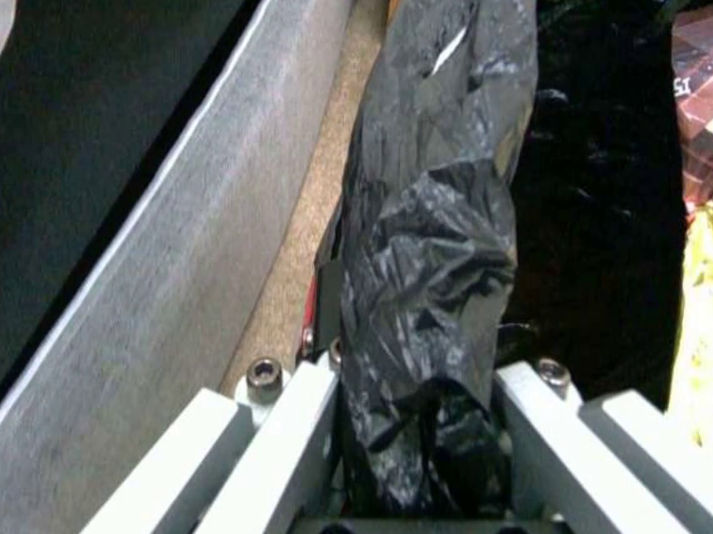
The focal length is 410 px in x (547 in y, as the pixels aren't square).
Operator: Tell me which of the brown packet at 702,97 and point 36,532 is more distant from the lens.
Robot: point 36,532
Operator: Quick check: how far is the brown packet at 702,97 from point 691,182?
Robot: 0.9 in
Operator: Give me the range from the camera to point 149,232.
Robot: 10.6 in
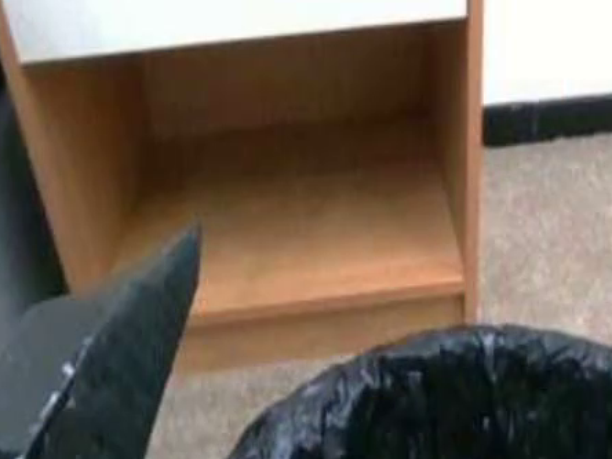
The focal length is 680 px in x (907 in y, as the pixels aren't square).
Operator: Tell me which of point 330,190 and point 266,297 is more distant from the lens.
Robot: point 330,190
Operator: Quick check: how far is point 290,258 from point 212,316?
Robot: 3.8 in
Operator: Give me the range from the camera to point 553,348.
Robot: 11.9 in
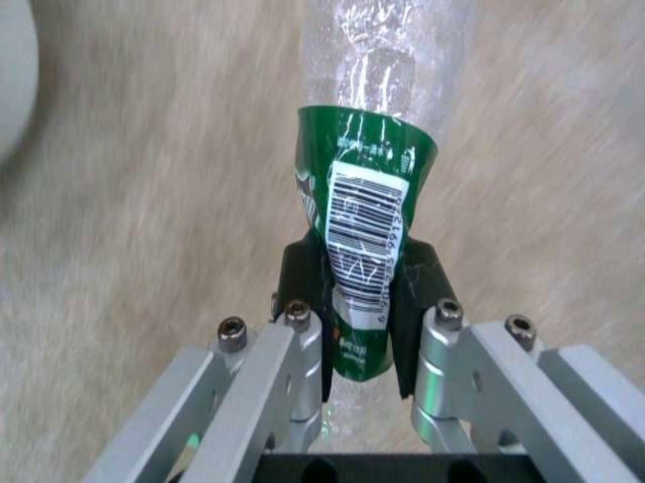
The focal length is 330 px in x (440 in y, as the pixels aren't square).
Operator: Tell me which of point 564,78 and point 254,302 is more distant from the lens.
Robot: point 564,78
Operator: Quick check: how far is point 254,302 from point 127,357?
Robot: 5.3 in
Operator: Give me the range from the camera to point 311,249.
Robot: 4.3 in
